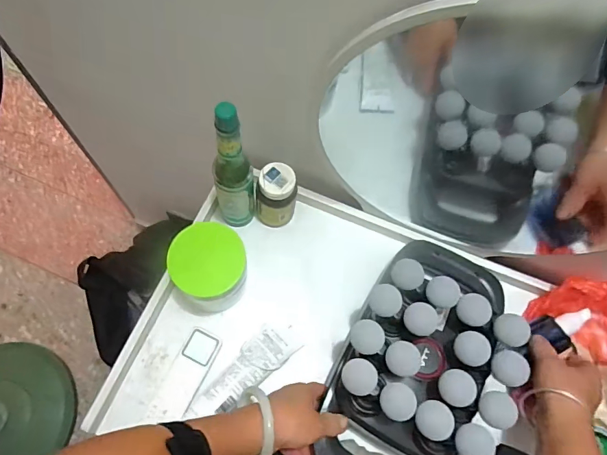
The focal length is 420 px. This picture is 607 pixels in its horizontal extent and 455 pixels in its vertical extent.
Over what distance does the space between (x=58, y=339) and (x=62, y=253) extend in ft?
0.958

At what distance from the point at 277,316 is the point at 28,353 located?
40.74 inches

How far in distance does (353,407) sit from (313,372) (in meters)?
0.097

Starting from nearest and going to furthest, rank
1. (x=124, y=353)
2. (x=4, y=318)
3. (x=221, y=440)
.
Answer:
(x=221, y=440) → (x=124, y=353) → (x=4, y=318)

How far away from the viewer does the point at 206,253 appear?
490 mm

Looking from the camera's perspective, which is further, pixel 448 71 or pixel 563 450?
pixel 448 71

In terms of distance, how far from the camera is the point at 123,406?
0.512 metres

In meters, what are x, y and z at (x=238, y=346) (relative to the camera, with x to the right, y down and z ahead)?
(-0.086, 0.157, 0.548)

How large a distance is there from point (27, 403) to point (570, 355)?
1.300m

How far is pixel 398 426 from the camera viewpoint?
0.459 m

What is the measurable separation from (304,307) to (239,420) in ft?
0.648

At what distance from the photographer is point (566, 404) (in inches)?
17.02

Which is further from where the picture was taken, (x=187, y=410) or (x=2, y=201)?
(x=2, y=201)

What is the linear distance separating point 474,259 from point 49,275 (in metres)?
1.311

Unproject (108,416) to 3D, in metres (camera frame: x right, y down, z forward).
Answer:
(-0.240, 0.231, 0.502)

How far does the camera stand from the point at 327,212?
1.983 ft

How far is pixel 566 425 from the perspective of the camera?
0.417 metres

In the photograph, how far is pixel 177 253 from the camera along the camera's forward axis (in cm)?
48.3

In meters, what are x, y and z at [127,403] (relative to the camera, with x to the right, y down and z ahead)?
(-0.220, 0.221, 0.514)

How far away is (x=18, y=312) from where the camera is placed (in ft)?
4.171

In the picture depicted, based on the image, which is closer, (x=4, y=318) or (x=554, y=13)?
(x=554, y=13)

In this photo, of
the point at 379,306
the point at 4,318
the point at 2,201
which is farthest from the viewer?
the point at 2,201

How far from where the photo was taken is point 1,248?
1.363 meters
